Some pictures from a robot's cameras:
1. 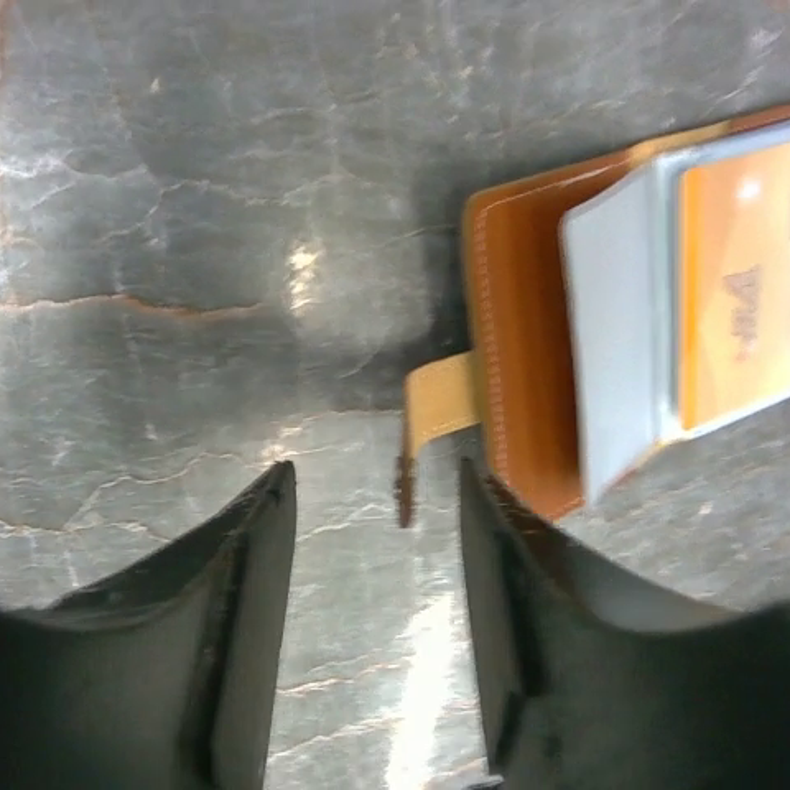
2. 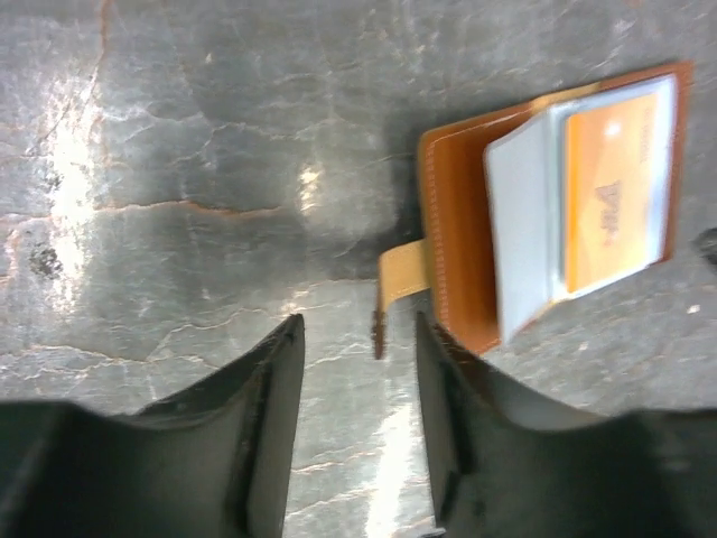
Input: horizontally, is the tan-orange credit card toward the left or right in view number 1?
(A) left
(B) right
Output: B
